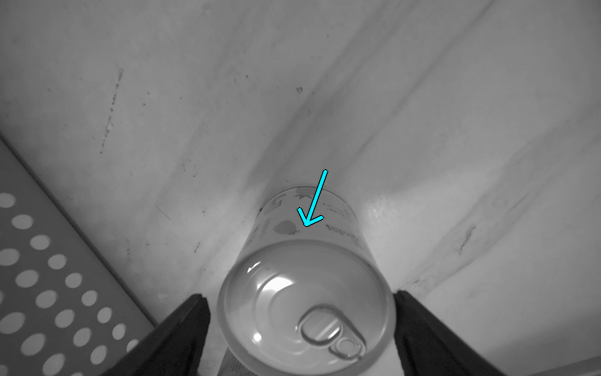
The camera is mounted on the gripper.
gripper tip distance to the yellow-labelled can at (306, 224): 3.5cm.
